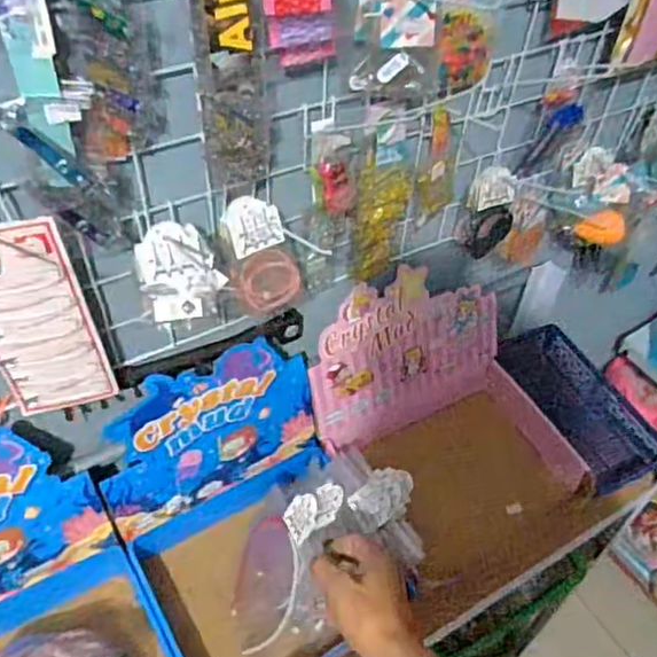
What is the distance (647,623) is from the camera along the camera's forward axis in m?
1.42

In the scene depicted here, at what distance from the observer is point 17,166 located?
0.50 m

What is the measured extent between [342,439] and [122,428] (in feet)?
0.96

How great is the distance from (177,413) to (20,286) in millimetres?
203

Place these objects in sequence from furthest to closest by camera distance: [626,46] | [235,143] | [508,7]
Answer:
1. [626,46]
2. [508,7]
3. [235,143]

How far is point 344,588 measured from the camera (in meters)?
0.58

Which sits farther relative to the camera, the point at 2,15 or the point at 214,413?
the point at 214,413

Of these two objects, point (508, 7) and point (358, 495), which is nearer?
point (508, 7)

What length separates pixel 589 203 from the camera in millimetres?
785

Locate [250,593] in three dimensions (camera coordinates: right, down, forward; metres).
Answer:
(-0.086, 0.297, 0.755)

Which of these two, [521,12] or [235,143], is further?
[521,12]

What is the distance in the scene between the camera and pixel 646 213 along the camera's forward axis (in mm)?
985

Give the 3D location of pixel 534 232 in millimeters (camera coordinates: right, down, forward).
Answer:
(263, -121, 860)

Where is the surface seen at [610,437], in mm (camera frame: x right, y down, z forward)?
(395, 154, 925)

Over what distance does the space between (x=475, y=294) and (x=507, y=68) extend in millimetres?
289

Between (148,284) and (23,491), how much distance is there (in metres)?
0.25

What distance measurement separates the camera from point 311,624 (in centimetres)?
72.4

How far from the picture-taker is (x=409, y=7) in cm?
51.5

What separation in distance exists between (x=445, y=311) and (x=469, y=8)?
371 mm

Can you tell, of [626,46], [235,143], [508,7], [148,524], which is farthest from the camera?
[148,524]

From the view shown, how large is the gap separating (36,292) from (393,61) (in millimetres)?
333

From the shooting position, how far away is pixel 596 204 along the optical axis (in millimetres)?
779

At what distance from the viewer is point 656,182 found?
0.85 meters
